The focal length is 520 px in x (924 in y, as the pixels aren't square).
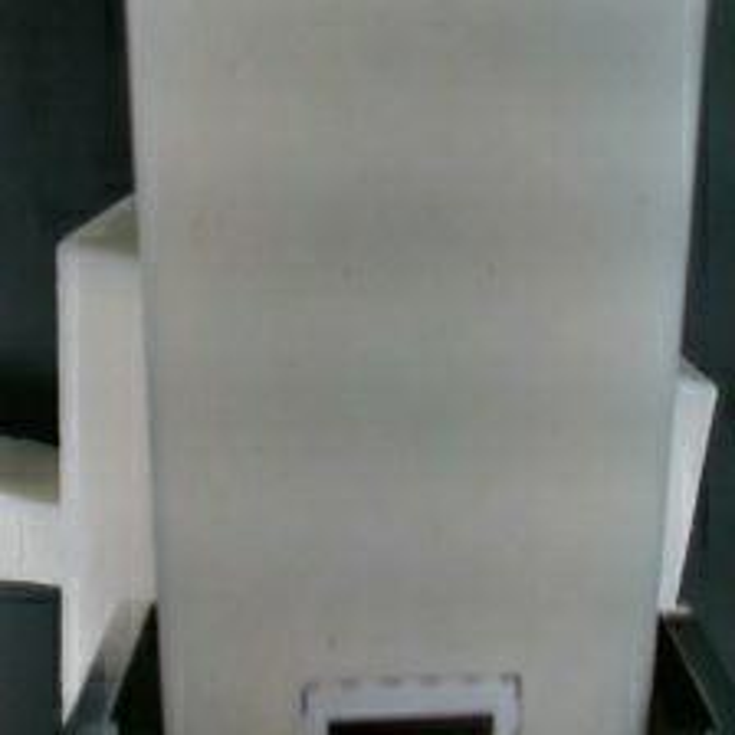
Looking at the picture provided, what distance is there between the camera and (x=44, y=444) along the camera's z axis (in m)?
0.227

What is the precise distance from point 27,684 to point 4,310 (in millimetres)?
102

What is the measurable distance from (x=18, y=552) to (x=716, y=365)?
30.9 centimetres

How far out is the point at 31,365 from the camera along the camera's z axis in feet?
0.730

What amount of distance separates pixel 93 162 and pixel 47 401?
63 mm

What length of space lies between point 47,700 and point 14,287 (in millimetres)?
113

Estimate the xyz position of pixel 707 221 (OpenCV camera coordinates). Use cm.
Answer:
(15.0, -3.6, 23.4)

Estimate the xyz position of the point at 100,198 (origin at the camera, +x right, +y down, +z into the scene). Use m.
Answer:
(-0.112, -0.038, 0.214)

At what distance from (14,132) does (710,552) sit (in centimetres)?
33.5

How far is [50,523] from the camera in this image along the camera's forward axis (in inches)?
8.04

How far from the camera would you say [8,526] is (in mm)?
204

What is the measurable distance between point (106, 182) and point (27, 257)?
1.50 inches

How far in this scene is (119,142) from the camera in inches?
8.31

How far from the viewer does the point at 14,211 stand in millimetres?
212

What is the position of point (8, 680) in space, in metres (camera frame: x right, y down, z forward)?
(-0.172, 0.085, 0.244)

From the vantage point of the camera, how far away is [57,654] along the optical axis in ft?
0.802

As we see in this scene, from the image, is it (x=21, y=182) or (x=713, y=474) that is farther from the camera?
(x=713, y=474)

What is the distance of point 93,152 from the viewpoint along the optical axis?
0.211m

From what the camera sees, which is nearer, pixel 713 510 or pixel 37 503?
pixel 37 503

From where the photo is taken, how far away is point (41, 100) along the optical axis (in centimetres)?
20.6

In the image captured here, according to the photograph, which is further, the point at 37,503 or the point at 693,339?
the point at 693,339
